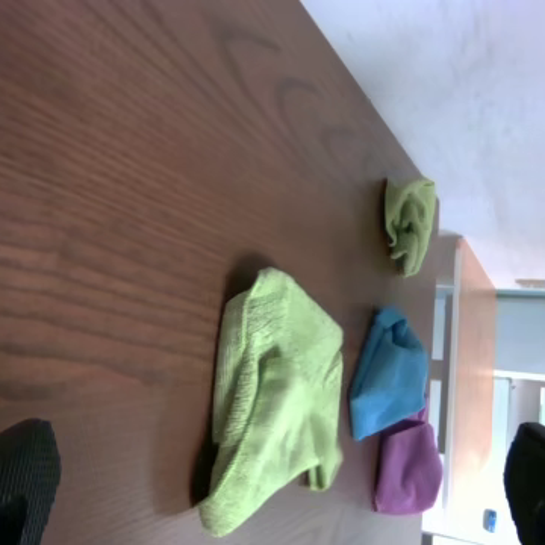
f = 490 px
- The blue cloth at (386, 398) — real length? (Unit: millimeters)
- My estimate is 160 millimeters.
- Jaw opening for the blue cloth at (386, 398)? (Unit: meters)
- roughly 0.089 meters
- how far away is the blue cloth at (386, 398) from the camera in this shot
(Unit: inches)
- Around 24.1 inches.
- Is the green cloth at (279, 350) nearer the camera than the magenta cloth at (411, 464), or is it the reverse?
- That's the green cloth.
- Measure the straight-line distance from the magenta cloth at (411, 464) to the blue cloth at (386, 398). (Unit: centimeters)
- Somewhere around 18.9 centimeters.
